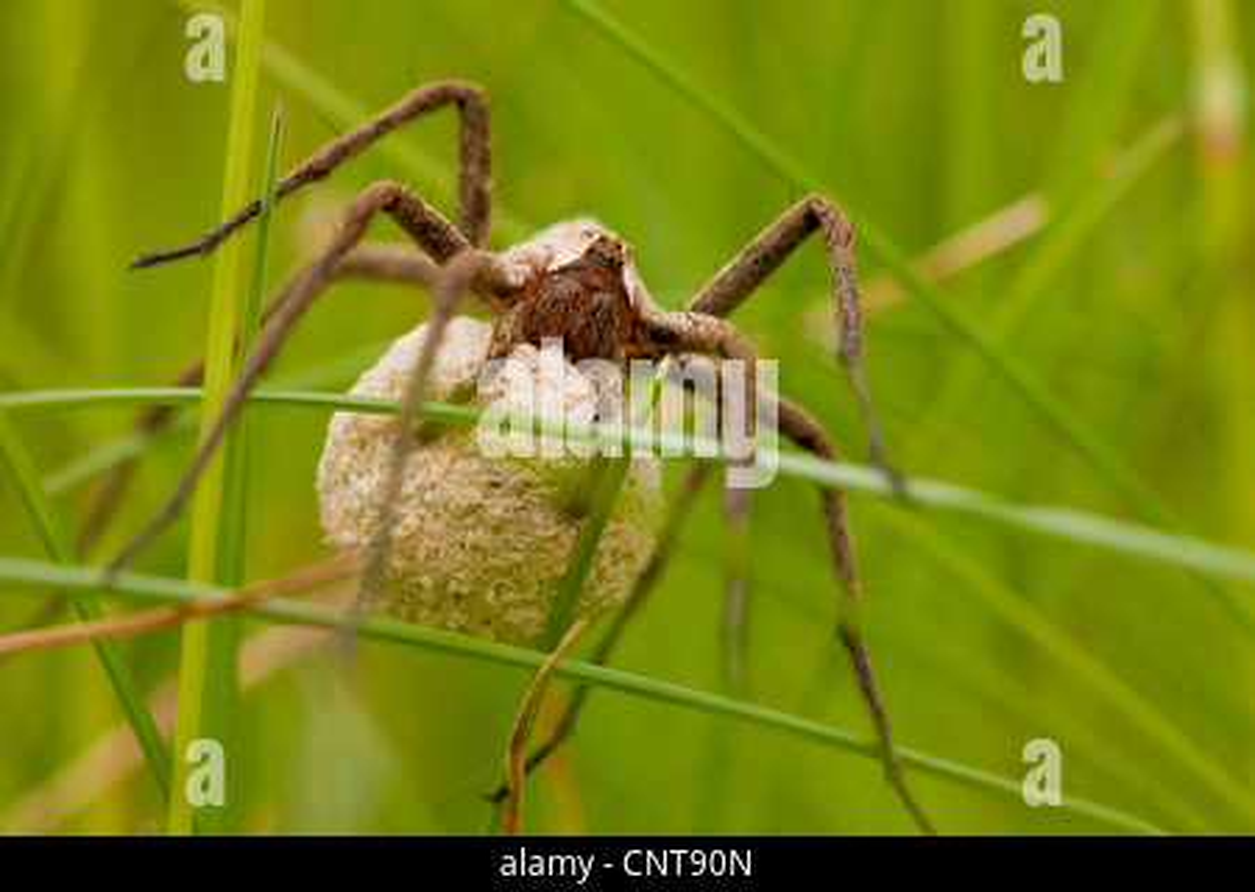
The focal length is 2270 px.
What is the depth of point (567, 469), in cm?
5.4
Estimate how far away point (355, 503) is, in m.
0.055
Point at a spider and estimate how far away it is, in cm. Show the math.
Position in the image: (553, 310)
Endpoints: (241, 210), (899, 478)
Size in the image = sqrt((899 - 241)^2 + (478 - 210)^2) = 710 px
Real size: about 1.9 cm
Depth = focal length * real size / size in the image = 2270 * 1.9 / 710 = 6.1 cm
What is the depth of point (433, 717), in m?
0.078
